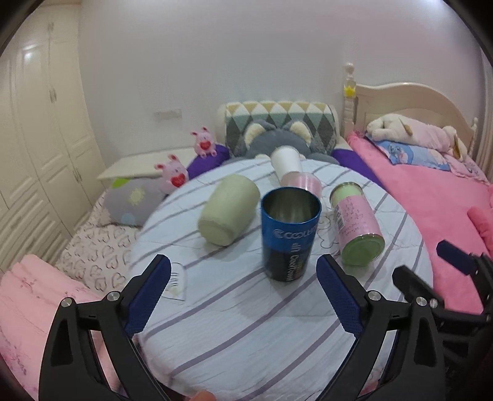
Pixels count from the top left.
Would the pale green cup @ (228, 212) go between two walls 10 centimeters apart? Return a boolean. true
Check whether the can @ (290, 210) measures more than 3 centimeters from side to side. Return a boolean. true
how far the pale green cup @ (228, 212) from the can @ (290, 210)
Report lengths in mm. Just about 93 millimeters.
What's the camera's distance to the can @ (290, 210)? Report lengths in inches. 8.8 inches, roughly.
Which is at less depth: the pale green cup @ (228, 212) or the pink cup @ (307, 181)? The closer one is the pale green cup.
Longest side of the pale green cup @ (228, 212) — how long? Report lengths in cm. It measures roughly 12.0 centimeters.
